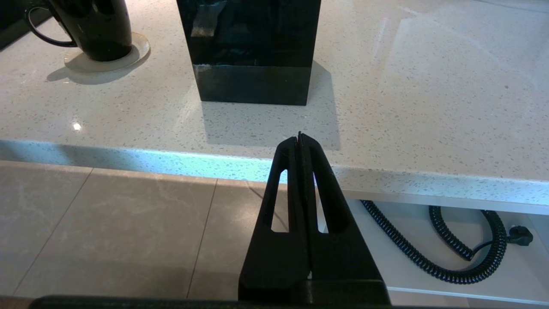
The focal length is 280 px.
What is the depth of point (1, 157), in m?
0.309
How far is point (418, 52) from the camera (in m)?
0.391
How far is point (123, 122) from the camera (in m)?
0.305
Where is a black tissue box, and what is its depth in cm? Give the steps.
Pixel: (251, 47)
Opposite edges: (188, 53), (313, 53)
Size in the image = 313 − 188 = 125 px
Actual size ≈ 12.8 cm
Distance from the camera = focal length × actual size / size in the image = 280 × 12.8 / 125 = 28.7 cm
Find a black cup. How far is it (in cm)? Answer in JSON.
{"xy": [92, 28], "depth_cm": 34.7}
